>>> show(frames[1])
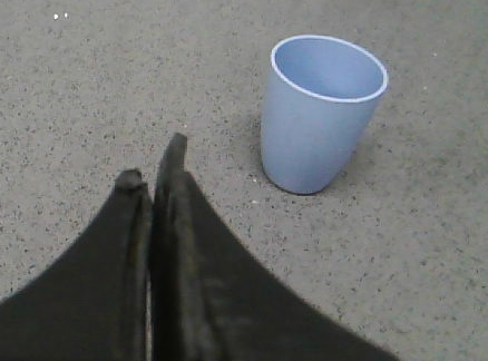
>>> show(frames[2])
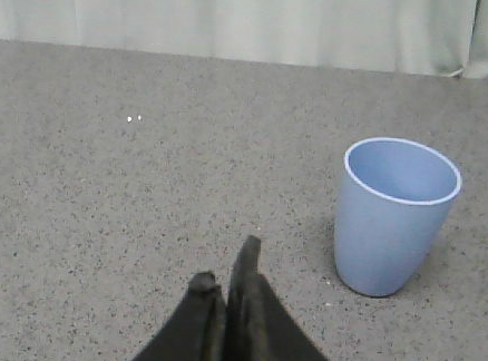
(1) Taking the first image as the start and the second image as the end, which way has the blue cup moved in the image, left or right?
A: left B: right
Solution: B: right
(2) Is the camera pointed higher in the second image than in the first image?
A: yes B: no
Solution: A: yes
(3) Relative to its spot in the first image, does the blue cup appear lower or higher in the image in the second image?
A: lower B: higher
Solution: A: lower
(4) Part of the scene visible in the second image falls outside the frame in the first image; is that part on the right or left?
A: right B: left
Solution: B: left
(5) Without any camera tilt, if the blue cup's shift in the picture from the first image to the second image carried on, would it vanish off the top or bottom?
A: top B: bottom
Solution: B: bottom
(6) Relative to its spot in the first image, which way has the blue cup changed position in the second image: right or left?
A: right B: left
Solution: A: right
